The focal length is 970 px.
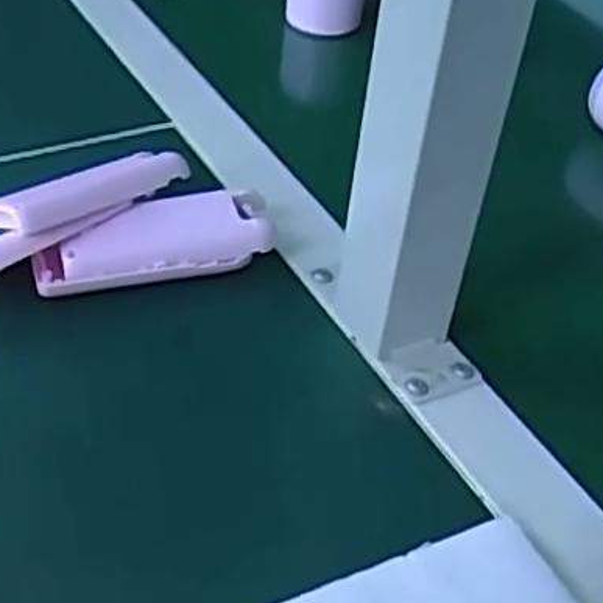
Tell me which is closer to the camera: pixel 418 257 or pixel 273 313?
pixel 418 257

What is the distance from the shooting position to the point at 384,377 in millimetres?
435

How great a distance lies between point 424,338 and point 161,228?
140 millimetres

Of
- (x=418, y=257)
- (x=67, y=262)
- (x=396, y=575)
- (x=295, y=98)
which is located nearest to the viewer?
(x=396, y=575)

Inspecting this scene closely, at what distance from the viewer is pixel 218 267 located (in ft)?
1.572

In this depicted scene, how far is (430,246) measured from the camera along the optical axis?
41.2 cm

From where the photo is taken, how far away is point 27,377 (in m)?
0.751

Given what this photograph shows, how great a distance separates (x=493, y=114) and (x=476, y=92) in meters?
0.018

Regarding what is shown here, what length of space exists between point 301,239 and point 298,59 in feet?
0.909

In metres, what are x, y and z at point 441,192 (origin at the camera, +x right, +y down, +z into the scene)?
(0.056, -0.043, 0.393)

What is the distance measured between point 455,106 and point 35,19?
2.423 ft

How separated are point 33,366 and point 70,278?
29.8cm

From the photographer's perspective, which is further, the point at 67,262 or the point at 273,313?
the point at 273,313

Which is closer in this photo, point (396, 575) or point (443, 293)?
point (396, 575)

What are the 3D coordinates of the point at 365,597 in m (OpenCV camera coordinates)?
(0.022, 0.104, 0.337)

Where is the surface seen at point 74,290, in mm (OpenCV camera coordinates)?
(-109, -5, 462)

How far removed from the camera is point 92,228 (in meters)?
0.460

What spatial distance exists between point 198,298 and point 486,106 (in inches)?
7.58

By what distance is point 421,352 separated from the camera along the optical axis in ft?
1.477

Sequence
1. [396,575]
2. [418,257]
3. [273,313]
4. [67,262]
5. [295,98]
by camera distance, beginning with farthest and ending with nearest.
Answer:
[295,98], [273,313], [67,262], [418,257], [396,575]

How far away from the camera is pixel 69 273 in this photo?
1.513 ft

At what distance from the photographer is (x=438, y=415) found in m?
0.433

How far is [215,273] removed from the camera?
0.478 metres
